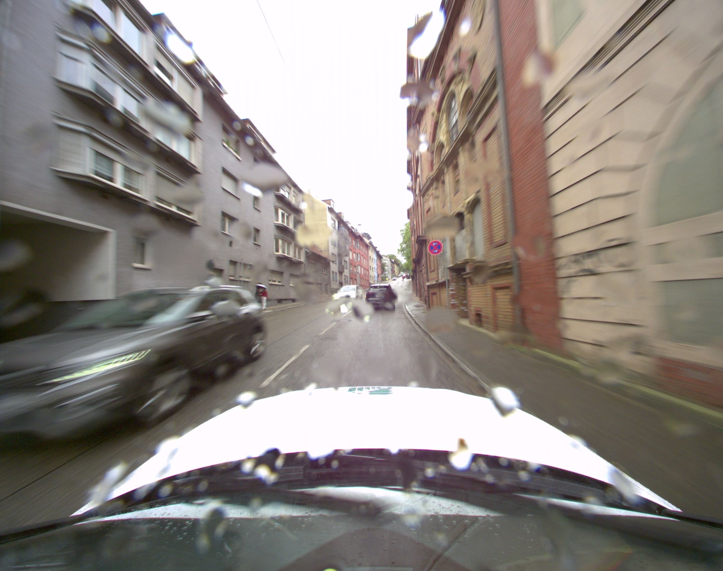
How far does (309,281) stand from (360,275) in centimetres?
3124

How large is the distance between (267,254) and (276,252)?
153cm

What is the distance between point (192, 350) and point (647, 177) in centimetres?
630

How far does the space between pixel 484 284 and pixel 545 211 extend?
9.87 ft

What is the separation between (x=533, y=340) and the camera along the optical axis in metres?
5.67

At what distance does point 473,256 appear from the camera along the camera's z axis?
898cm

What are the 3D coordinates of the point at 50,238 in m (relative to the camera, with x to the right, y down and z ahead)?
(-11.31, -1.59, 9.67)

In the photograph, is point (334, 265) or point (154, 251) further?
point (334, 265)

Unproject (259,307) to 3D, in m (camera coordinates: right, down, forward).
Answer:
(-2.38, 0.53, 6.00)

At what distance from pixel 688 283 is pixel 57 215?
13746 mm

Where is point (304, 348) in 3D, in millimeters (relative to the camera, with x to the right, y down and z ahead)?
(-1543, 1572, 6689)

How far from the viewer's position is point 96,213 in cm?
909

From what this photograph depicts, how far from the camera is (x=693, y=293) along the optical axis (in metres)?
2.95

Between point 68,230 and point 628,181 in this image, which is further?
point 68,230

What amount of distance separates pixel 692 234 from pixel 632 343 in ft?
4.81

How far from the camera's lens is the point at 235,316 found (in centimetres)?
491

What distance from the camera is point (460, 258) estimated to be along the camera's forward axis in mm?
10021

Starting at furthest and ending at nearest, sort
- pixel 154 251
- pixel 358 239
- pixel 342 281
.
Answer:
pixel 358 239 > pixel 342 281 > pixel 154 251

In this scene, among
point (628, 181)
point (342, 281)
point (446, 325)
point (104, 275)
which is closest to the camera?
point (628, 181)

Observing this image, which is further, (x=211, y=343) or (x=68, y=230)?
(x=68, y=230)

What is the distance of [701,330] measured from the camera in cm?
289

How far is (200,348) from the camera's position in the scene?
151 inches

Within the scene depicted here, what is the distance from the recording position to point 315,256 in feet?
110
